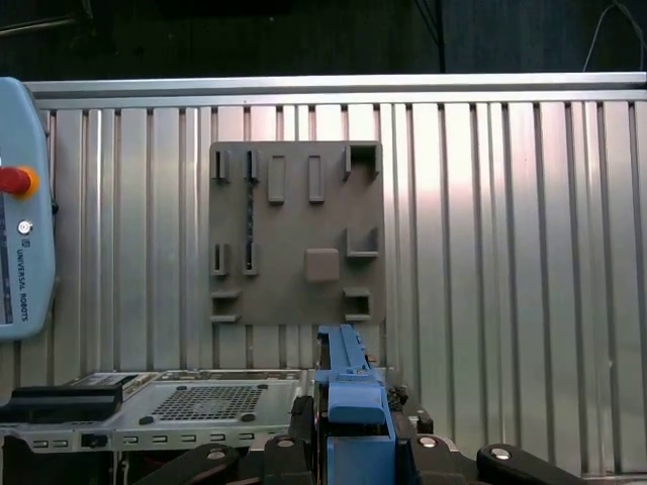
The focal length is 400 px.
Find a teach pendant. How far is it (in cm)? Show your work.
Position in the image: (20, 202)
Edge pixels: (27, 91), (27, 336)
Apparent span = 336 - 91 = 245 px
Real span ≈ 27.6 cm
Distance = focal length × real span / apparent span = 400 × 27.6 / 245 = 45.1 cm
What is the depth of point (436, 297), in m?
0.48
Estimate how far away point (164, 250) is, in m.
0.48
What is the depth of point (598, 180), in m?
0.49
